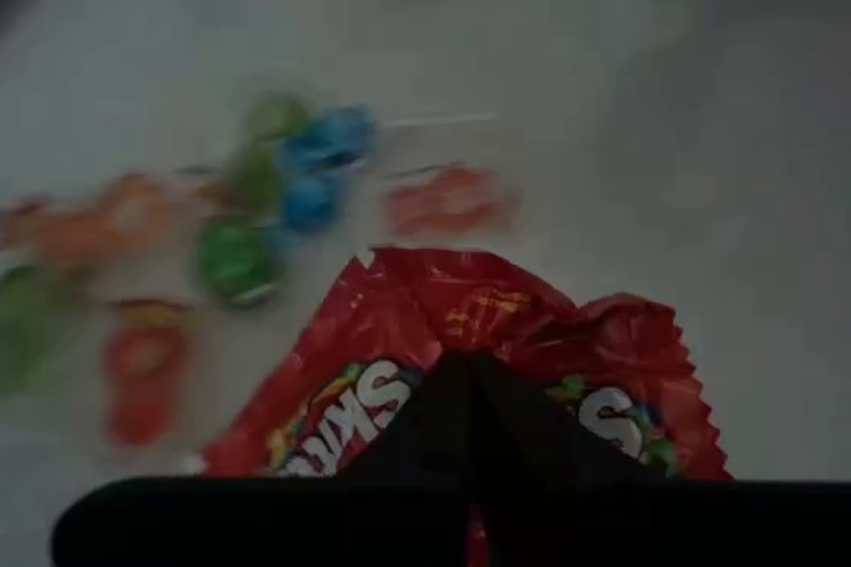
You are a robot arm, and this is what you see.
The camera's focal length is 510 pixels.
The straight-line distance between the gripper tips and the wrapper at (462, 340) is 0.008 meters.
